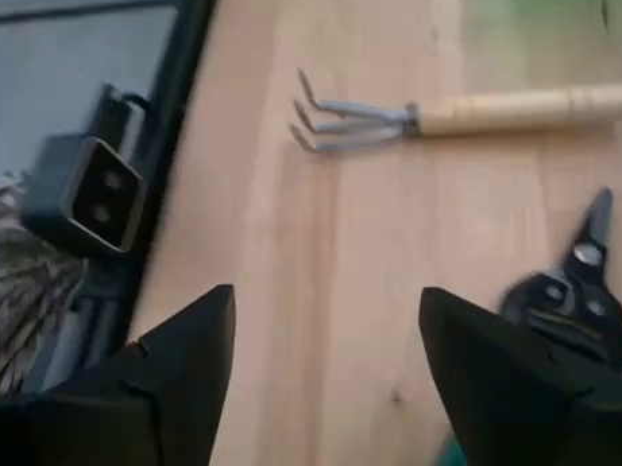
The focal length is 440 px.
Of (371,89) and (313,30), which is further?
(313,30)

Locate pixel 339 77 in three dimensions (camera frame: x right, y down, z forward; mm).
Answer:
(16, -90, 253)

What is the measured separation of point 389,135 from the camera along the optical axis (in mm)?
229

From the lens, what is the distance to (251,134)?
24.7cm

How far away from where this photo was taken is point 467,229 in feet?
0.66

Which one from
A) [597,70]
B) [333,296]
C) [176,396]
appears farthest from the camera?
[597,70]

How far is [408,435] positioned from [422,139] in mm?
139

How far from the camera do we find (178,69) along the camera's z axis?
27.5 cm

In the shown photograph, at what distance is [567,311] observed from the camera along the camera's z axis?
0.571 ft

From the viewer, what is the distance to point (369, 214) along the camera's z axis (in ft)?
0.70

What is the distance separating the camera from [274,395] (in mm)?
183

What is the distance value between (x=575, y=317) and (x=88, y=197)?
205 mm

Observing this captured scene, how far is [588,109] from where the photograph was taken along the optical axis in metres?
0.20

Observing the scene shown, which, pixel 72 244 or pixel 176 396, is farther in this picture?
pixel 72 244

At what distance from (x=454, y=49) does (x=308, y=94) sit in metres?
0.09

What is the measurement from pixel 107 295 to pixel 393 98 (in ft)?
0.59

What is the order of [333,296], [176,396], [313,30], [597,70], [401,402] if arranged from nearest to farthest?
[176,396] < [401,402] < [333,296] < [597,70] < [313,30]

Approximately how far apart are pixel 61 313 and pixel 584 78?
0.29m

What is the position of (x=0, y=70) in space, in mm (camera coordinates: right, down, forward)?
(-1198, -628, 1625)

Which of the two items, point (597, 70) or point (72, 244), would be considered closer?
point (72, 244)

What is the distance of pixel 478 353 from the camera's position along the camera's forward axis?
82 mm

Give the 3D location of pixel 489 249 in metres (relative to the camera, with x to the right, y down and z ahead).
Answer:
(0.078, 0.007, 0.196)

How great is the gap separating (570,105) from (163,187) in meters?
0.20
